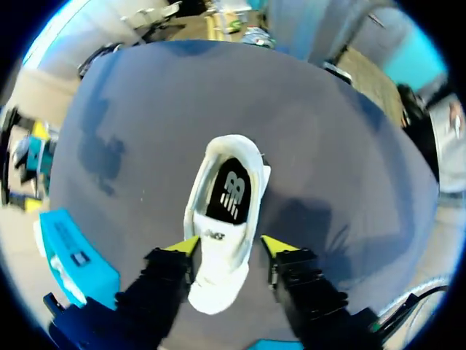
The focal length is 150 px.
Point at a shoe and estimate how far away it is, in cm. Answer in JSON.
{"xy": [231, 179], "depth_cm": 20.4}
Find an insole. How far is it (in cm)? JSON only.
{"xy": [230, 198], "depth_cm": 20.4}
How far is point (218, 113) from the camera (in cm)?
25.0
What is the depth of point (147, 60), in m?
0.279
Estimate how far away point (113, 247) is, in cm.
26.9
